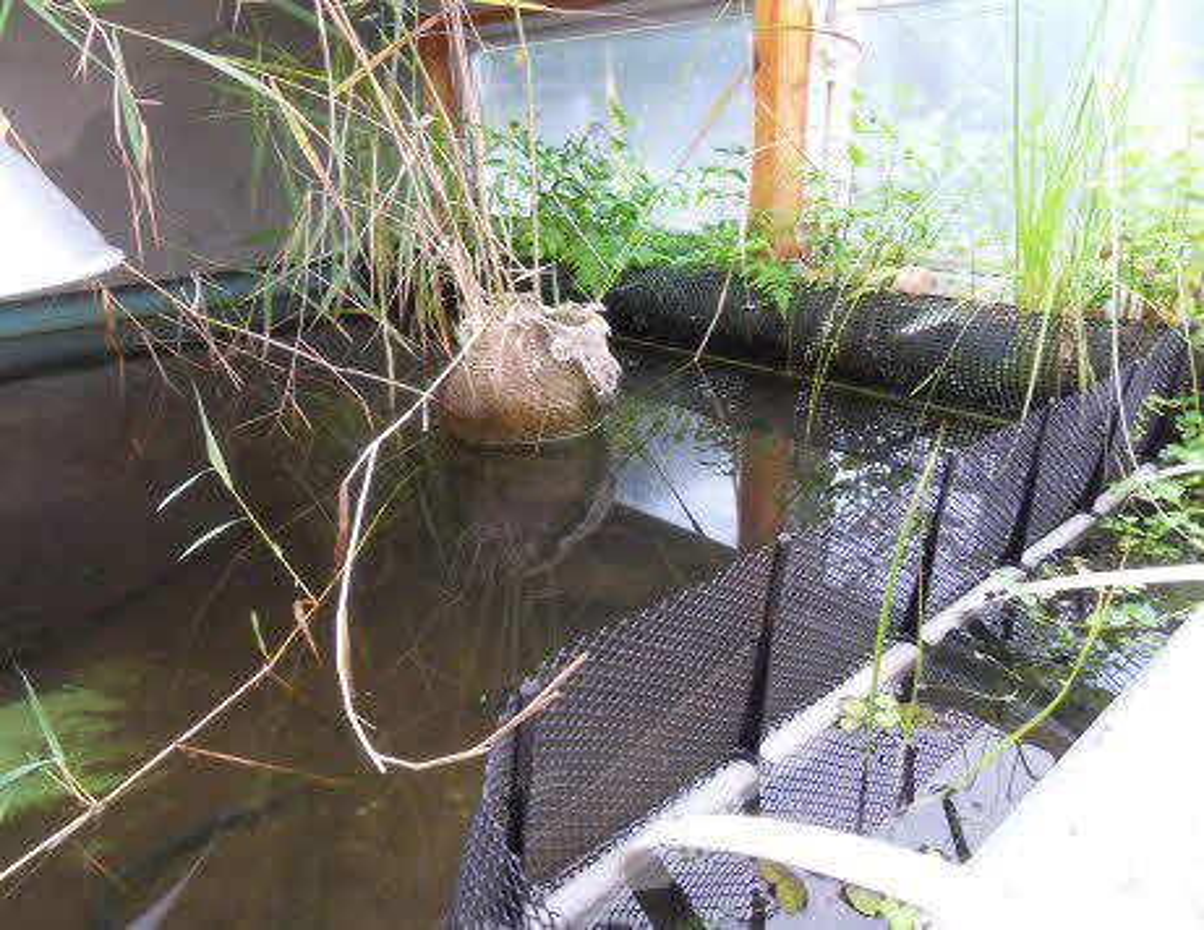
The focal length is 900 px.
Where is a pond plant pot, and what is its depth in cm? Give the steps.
Position in the image: (531, 374)
Opposite edges: (440, 411), (607, 343)
Apparent span = √((607 - 440)² + (411 - 343)²) = 180 px
Actual span ≈ 30.1 cm
Depth = focal length · actual span / apparent span = 900 · 30.1 / 180 = 150.5 cm
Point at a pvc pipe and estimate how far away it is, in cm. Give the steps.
Position in the image: (810, 855)
Opposite edges: (646, 832), (965, 881)
Apparent span = √((965 - 646)² + (881 - 832)²) = 323 px
Actual span ≈ 20.1 cm
Depth = focal length · actual span / apparent span = 900 · 20.1 / 323 = 56.0 cm
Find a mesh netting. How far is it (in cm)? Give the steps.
Position in the image: (878, 338)
Opposite edges: (607, 306), (1134, 359)
Apparent span = √((1134 - 607)² + (359 - 306)²) = 530 px
Actual span ≈ 94.6 cm
Depth = focal length · actual span / apparent span = 900 · 94.6 / 530 = 160.6 cm
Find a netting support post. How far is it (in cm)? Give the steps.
Position in the image: (763, 651)
Opposite edges: (748, 756), (784, 534)
Apparent span = √((784 - 748)² + (756 - 534)²) = 225 px
Actual span ≈ 20.7 cm
Depth = focal length · actual span / apparent span = 900 · 20.7 / 225 = 82.8 cm
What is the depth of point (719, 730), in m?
0.806
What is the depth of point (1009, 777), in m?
0.835
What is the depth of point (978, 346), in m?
1.488
